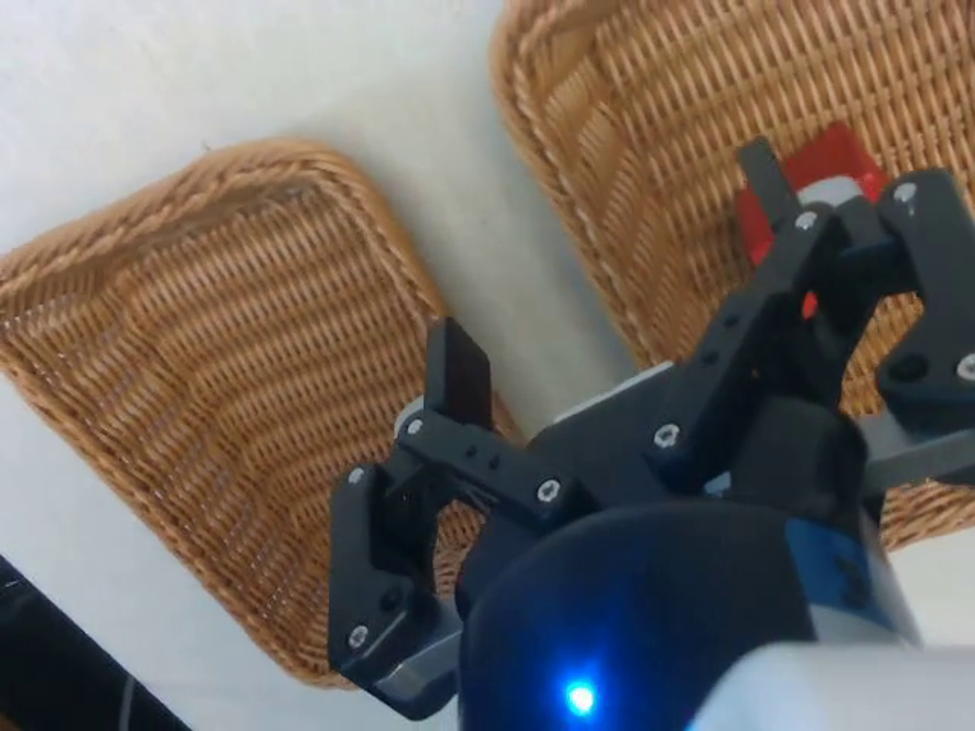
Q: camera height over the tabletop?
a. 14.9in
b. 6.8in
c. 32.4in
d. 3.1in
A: a. 14.9in
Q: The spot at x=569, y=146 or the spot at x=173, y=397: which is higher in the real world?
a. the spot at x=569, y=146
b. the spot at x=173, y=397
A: a. the spot at x=569, y=146
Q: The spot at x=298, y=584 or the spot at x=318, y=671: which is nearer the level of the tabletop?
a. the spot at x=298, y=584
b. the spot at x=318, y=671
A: a. the spot at x=298, y=584
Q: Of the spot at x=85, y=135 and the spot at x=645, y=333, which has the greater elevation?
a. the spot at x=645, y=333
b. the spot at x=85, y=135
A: a. the spot at x=645, y=333
